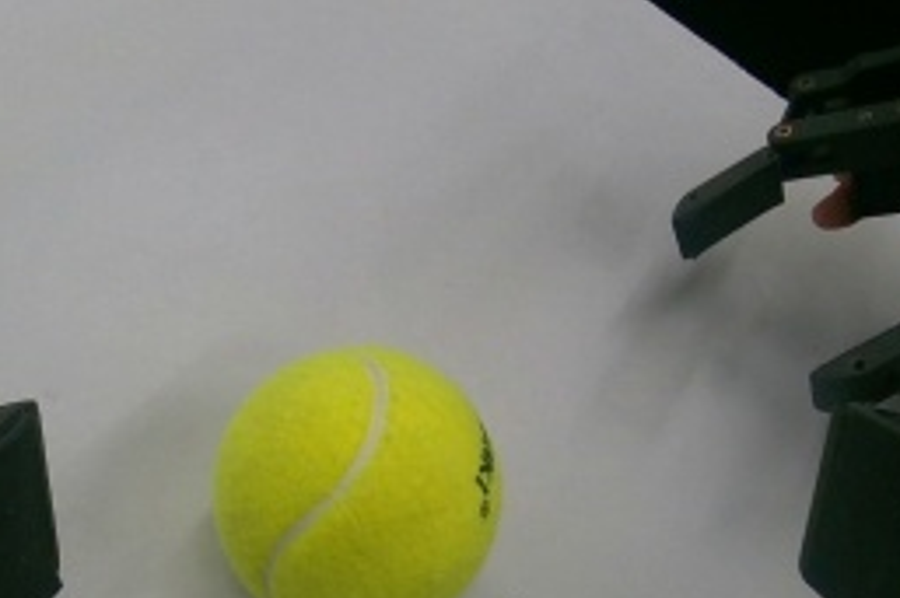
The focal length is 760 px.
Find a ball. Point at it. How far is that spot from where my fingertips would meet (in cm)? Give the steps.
Where the fingertips would meet: at (414, 430), depth ≈ 11.2 cm
Ball: at (358, 498), depth ≈ 14.7 cm
Ahead = object depth - fingertip depth = 14.7 - 11.2 = 3.5 cm
Right of the fingertips ≈ -0.8 cm
Down from the fingertips ≈ 1.4 cm
Straight-line distance = √(ahead² + right² + down²) = √(3.5² + (-0.8)² + 1.4²) = 3.9 cm
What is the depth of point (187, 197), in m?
0.249
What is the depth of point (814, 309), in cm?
33.1
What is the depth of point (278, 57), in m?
0.296
